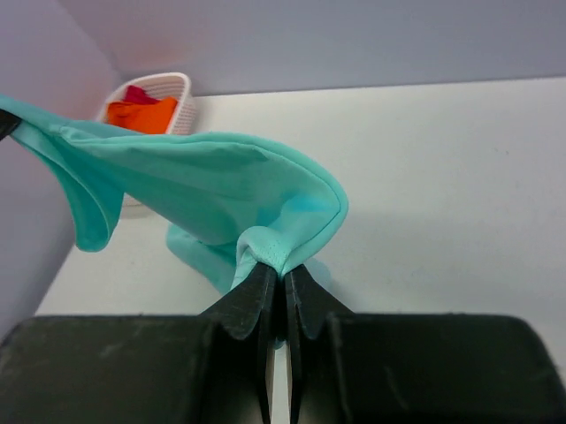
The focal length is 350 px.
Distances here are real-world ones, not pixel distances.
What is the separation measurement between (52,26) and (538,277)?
1.015m

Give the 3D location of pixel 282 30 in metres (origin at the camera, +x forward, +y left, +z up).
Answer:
(0.677, -0.003, 0.353)

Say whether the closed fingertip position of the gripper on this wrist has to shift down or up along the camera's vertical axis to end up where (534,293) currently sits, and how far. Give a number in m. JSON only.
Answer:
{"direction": "down", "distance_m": 0.091}

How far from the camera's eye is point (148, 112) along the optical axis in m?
0.853

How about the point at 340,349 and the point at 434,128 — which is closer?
the point at 340,349

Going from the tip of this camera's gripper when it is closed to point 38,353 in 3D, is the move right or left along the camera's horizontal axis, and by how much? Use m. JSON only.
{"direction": "left", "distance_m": 0.019}

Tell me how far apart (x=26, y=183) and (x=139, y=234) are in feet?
0.843

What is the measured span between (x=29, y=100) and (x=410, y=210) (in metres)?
0.782

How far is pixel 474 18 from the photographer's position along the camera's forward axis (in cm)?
56.8

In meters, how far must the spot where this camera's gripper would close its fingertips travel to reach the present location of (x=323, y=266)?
0.428

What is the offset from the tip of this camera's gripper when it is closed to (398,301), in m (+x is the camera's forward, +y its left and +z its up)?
(0.353, -0.172, -0.113)

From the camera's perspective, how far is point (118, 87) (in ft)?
3.004

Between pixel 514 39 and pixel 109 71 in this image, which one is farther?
pixel 109 71

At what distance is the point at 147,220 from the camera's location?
73.9 centimetres

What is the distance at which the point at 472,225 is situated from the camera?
1.718 ft

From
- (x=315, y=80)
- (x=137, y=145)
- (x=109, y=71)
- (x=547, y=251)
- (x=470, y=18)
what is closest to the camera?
(x=137, y=145)

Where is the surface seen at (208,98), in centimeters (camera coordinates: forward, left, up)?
(89.0, 18.7, 28.8)

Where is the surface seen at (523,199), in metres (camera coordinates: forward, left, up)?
(0.520, -0.367, 0.018)

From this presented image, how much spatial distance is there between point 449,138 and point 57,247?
2.787 feet

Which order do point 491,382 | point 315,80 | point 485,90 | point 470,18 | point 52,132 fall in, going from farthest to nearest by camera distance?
point 315,80, point 485,90, point 470,18, point 52,132, point 491,382

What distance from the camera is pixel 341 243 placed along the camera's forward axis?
0.575 m

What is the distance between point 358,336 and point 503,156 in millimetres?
649

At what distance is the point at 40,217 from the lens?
0.748 meters

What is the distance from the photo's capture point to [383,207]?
0.585m

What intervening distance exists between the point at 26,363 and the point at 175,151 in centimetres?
18.1

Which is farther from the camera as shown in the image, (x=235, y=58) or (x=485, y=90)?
(x=235, y=58)

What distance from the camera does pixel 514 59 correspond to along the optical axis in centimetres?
61.2
